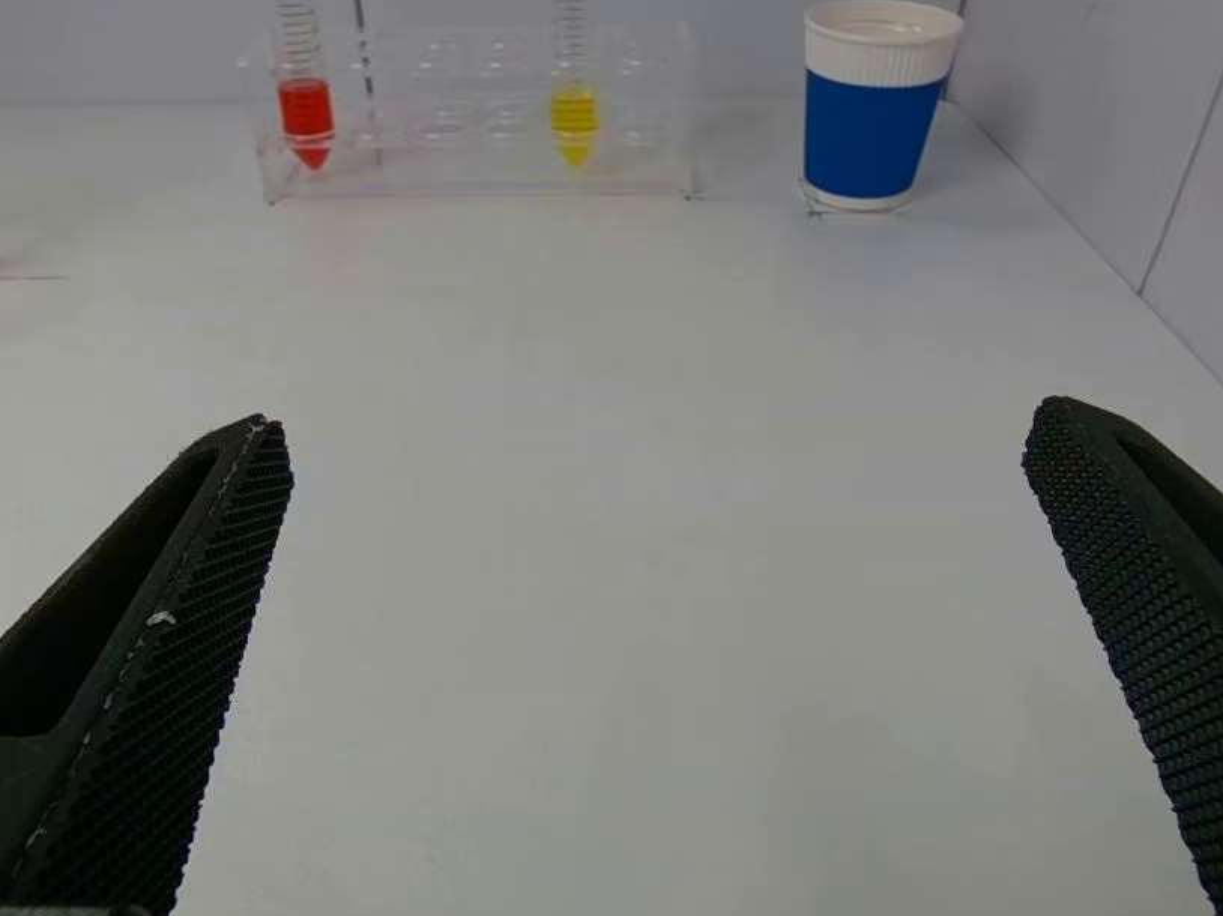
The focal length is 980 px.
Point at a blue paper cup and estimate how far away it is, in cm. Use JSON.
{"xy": [879, 42], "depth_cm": 45.4}
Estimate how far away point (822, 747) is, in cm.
25.2
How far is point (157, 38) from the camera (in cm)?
65.1
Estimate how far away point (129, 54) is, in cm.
65.8
